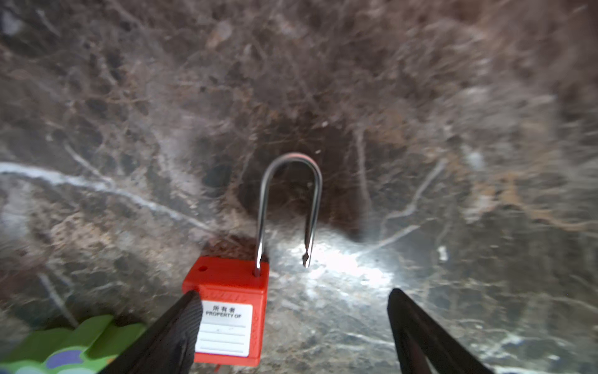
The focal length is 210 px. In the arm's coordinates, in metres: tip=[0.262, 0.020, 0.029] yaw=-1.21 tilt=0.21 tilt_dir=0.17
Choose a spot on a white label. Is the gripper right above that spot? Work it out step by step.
White label: at (225, 328)
Spot straight below the gripper: (289, 266)
Error right in the picture ≈ -0.031 m
Error up in the picture ≈ -0.017 m
Picture right, in the arm's axes = (cos(yaw), sin(yaw)) = (cos(-1.21), sin(-1.21)) = (0.353, -0.936)
Picture up, in the arm's axes = (-sin(yaw), cos(yaw)) = (0.936, 0.353)
Move = error right · picture right + error up · picture up = -0.031 · (0.353, -0.936) + (-0.017) · (0.936, 0.353) = (-0.027, 0.023) m
Goal = tip + move = (0.262, 0.020) + (-0.027, 0.023) = (0.235, 0.043) m
Length of the move = √((-0.027)² + 0.023²) = 0.035 m
Lined up (within 0.02 m)? 0.035 ≥ 0.02, so no
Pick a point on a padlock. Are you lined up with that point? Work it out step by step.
Padlock: at (229, 282)
Spot straight below the gripper: (289, 266)
Error right in the picture ≈ -0.028 m
Error up in the picture ≈ 0.004 m
Picture right, in the arm's axes = (cos(yaw), sin(yaw)) = (cos(-1.21), sin(-1.21)) = (0.353, -0.936)
Picture up, in the arm's axes = (-sin(yaw), cos(yaw)) = (0.936, 0.353)
Move = error right · picture right + error up · picture up = -0.028 · (0.353, -0.936) + 0.004 · (0.936, 0.353) = (-0.006, 0.028) m
Goal = tip + move = (0.262, 0.020) + (-0.006, 0.028) = (0.256, 0.048) m
Length of the move = √((-0.006)² + 0.028²) = 0.029 m
Lined up (within 0.02 m)? 0.029 ≥ 0.02, so no
